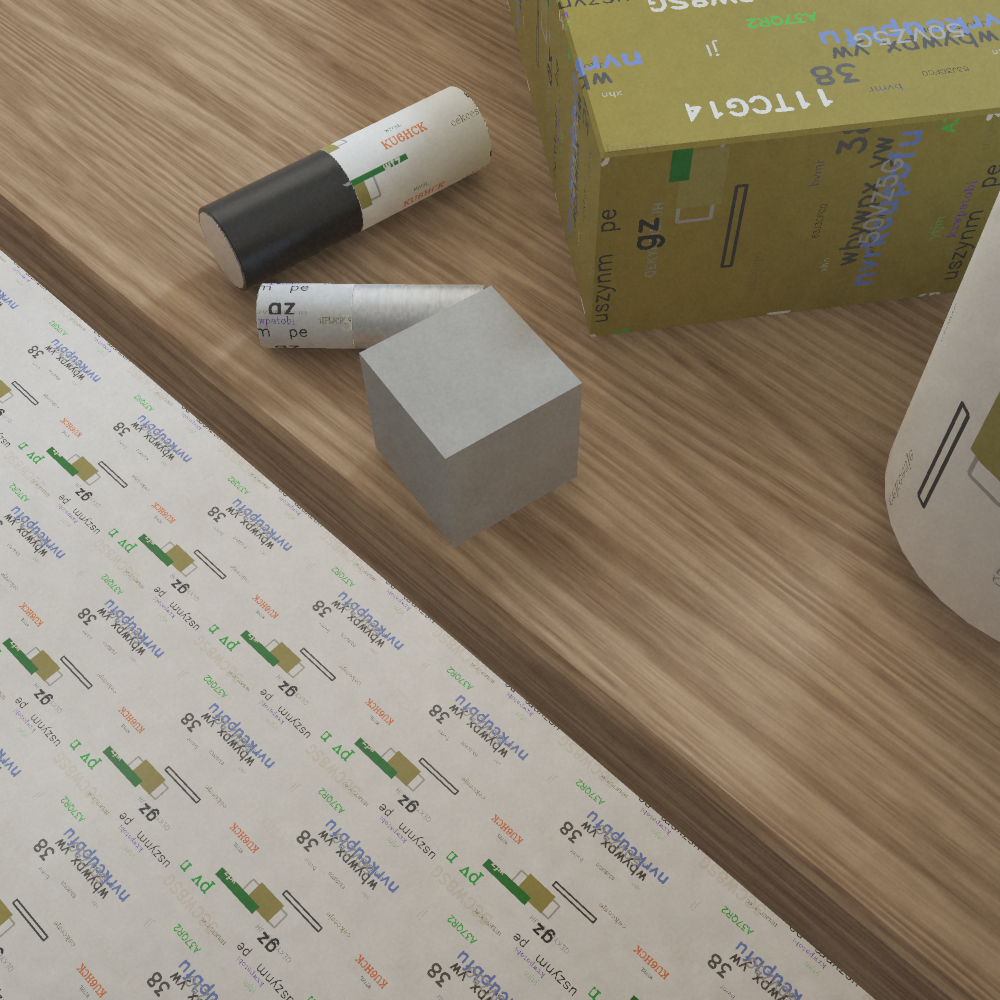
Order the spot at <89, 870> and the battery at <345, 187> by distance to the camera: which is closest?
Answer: the battery at <345, 187>
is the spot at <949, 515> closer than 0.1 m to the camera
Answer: nope
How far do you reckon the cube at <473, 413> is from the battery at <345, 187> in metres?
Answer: approx. 0.083 m
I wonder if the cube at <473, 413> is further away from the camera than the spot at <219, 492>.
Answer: nope
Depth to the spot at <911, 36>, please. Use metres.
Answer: approx. 0.249 m
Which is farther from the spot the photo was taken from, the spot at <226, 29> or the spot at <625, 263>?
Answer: the spot at <226, 29>
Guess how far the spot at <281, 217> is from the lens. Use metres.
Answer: approx. 0.273 m
